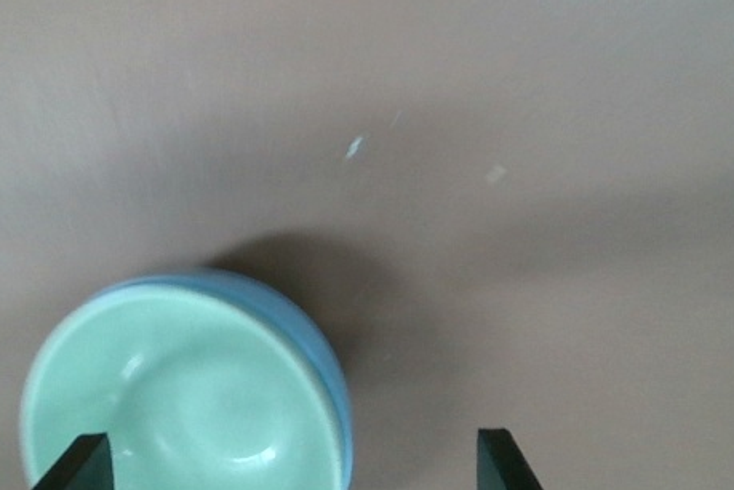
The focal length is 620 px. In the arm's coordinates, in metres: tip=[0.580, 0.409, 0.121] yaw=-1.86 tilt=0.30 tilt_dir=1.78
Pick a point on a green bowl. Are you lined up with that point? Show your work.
Green bowl: pixel (221, 418)
Going straight down, the gripper lands at: (381, 280)
Error right in the image ≈ -0.069 m
Error up in the image ≈ -0.063 m
Image right, in the arm's axes = (cos(yaw), sin(yaw)) = (cos(-1.86), sin(-1.86)) = (-0.285, -0.958)
Image up, in the arm's axes = (-sin(yaw), cos(yaw)) = (0.958, -0.285)
Move = error right × image right + error up × image up = -0.069 × (-0.285, -0.958) + (-0.063) × (0.958, -0.285) = (-0.041, 0.084) m
New position = tip + move = (0.580, 0.409) + (-0.041, 0.084) = (0.539, 0.493) m
Distance to move = √((-0.041)² + 0.084²) = 0.093 m
Lined up (within 0.02 m)? 0.093 ≥ 0.02, so no
